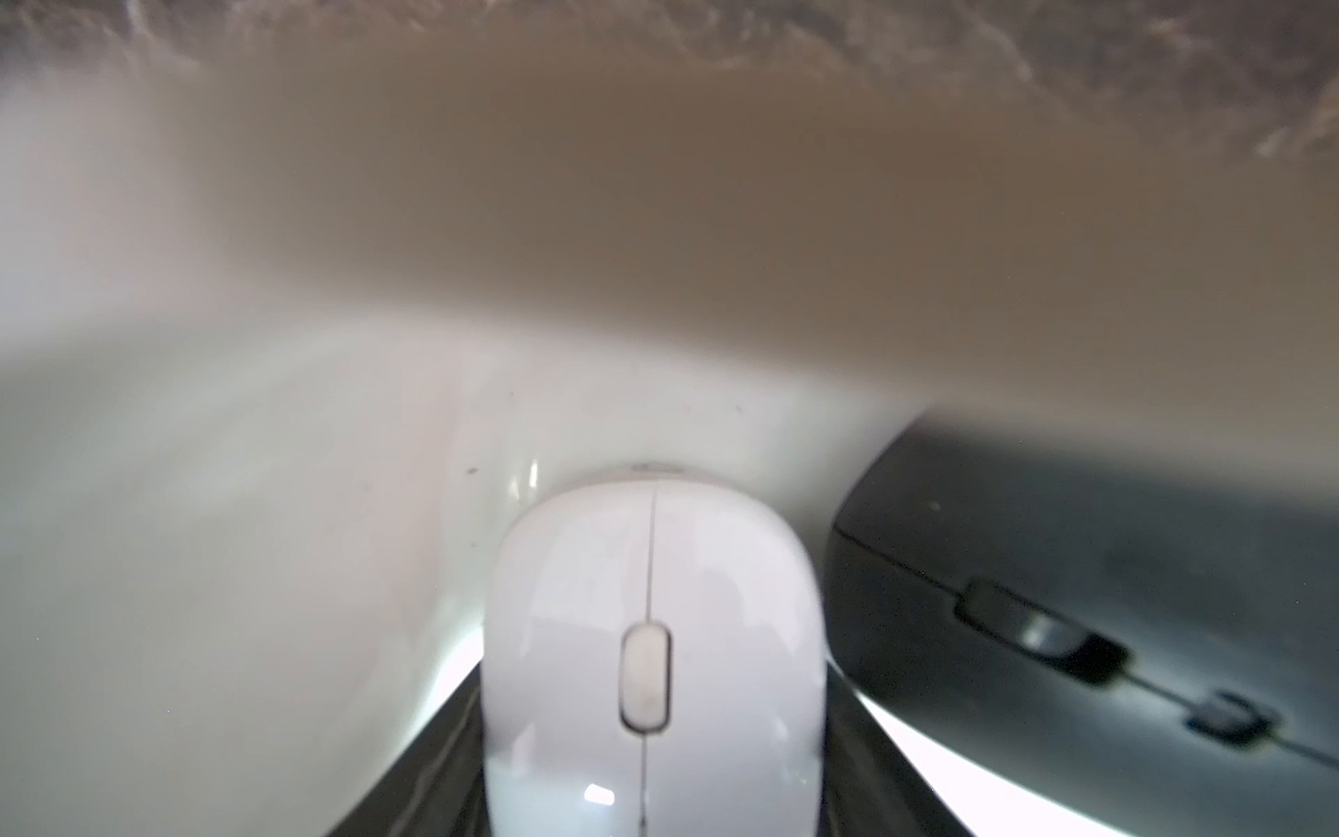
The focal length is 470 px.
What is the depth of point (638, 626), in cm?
7.0
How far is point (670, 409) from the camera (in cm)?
8.0
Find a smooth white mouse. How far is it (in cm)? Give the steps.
Pixel: (657, 646)
Opposite edges: (484, 657), (825, 657)
Size in pixels = 825 - 484 = 341 px
Physical size ≈ 5.3 cm
Depth = focal length · physical size / size in pixels = 470 · 5.3 / 341 = 7.3 cm
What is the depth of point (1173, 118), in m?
0.06
